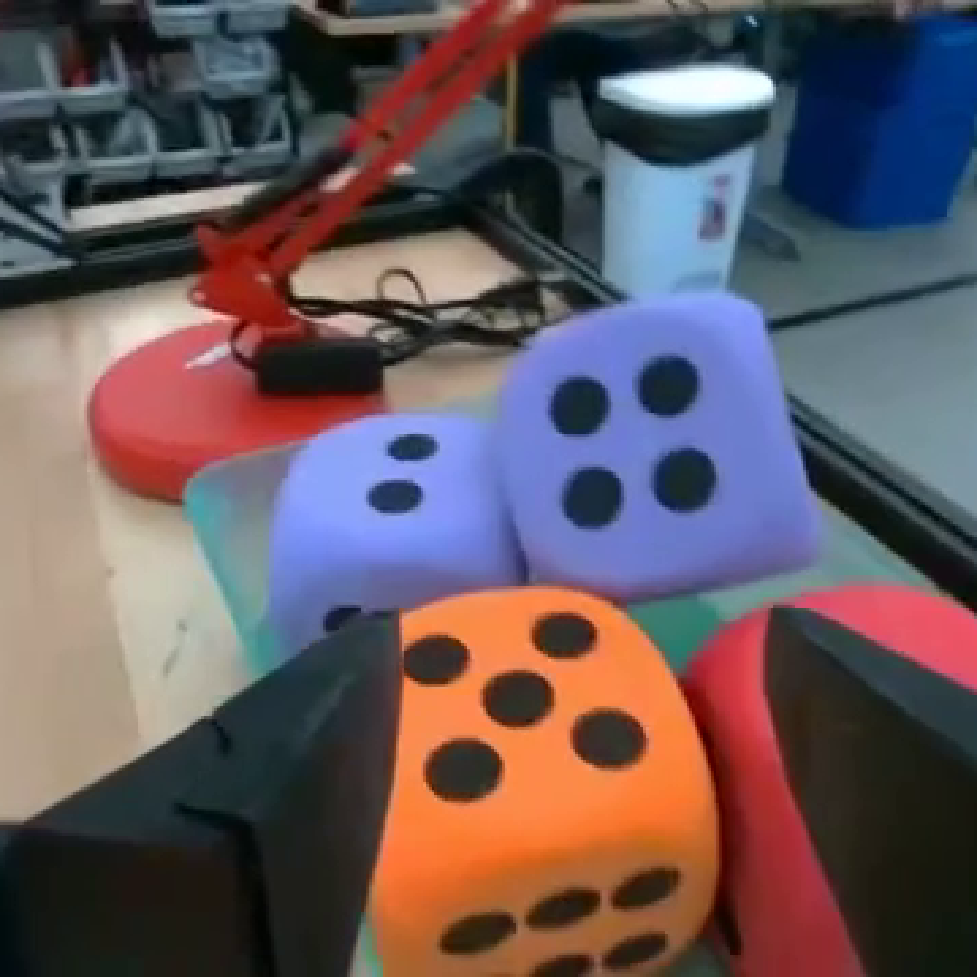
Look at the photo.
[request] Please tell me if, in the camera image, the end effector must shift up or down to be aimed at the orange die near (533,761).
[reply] Down.
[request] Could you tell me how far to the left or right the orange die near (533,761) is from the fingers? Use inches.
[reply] 0.1 in to the left.
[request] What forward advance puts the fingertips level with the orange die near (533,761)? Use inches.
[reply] 2.1 in.
